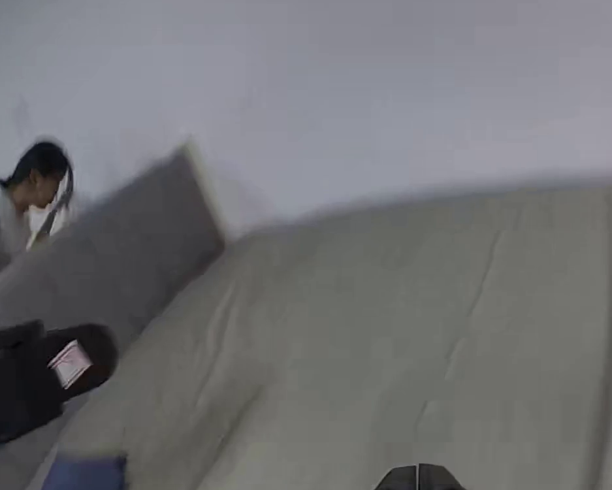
Using depth, how far is pixel column 541, row 80 from pixel column 363, row 174? Use centimetres. A rough figure will do. Answer: 57
From where this photo was taken, how far away is pixel column 541, row 80? Use centimetres. A rough figure will do. Answer: 76
the depth at pixel column 491, row 391? Use centimetres. A rough figure will do. Answer: 38
I'd like the distance from the camera to pixel column 233, row 141. Use centimetres. A rough figure will do. Answer: 123
How far is pixel column 113, row 159 from me, looking through this camera? Use centimetres. A rough figure will do. Answer: 150
Can you tell how far pixel column 412, row 310 is from the camera? Use centimetres. A rough figure will do. Answer: 59
What's the distance to pixel column 424, row 412 from the camera position? Use centimetres. A rough figure will do. Answer: 40
